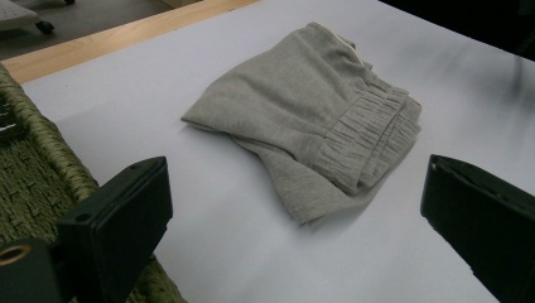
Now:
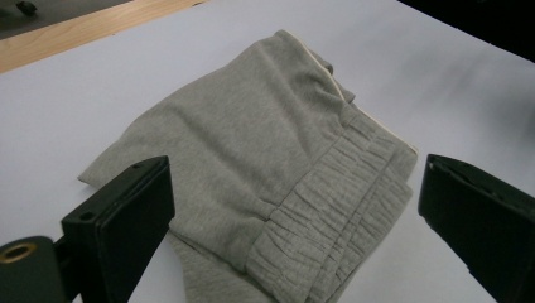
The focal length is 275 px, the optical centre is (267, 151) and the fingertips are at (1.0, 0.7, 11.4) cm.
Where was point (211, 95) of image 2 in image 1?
[265, 66]
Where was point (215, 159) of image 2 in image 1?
[276, 107]
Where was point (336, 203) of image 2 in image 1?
[370, 126]
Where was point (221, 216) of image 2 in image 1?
[294, 132]
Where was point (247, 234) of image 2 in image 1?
[314, 142]
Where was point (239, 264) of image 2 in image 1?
[309, 162]
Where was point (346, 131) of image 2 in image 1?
[369, 88]
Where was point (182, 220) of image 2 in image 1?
[269, 134]
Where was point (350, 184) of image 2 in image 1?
[378, 116]
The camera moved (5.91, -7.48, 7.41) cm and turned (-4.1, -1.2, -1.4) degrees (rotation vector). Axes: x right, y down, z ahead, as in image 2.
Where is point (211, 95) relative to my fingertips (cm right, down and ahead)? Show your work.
In image 1: (265, 66)
Lens distortion: small
With the camera's turn undone = (265, 66) rotated by (4.1, 1.2, 1.4) degrees = (273, 44)
Parallax in x = 273 − 211 = 62 px
Pixels from centre = 273 − 267 = 6 px
Depth = (focal length × move right − pixels from centre × move ahead) ÷ parallax = (275 × 5.91 − 6 × 7.41) ÷ 62 = (1625.25 − 44.46) ÷ 62 = 1580.79 ÷ 62 = 25.5 cm
Right of the camera = (x − centre x) × depth ÷ focal length = (211 − 267) × 25.5 ÷ 275 = -5.2 cm
Down from the camera = (y − centre y) × depth ÷ focal length = (95 − 151) × 25.5 ÷ 275 = -5.2 cm
From the fingertips = (right, down, depth) − fingertips = (-5.2, -5.2, 25.5) − (1.0, 0.7, 11.4) = (-6.2, -5.9, 14.1) cm
Between the fingers? no
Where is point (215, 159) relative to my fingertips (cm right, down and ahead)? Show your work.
In image 1: (276, 107)
Lens distortion: small
With the camera's turn undone = (276, 107) rotated by (4.1, 1.2, 1.4) degrees = (283, 87)
Parallax in y = 87 − 159 = -72 px
Pixels from centre = 87 − 151 = -64 px
Depth = (focal length × move down − pixels from centre × move ahead) ÷ parallax = (275 × (-7.48) − (-64) × 7.41) ÷ (-72) = (-2057 − (-474.24)) ÷ (-72) = -1582.76 ÷ (-72) = 22.0 cm
Right of the camera = (x − centre x) × depth ÷ focal length = (215 − 267) × 22.0 ÷ 275 = -4.2 cm
Down from the camera = (y − centre y) × depth ÷ focal length = (159 − 151) × 22.0 ÷ 275 = 0.6 cm
From the fingertips = (right, down, depth) − fingertips = (-4.2, 0.6, 22.0) − (1.0, 0.7, 11.4) = (-5.2, -0.1, 10.6) cm
Between the fingers? no
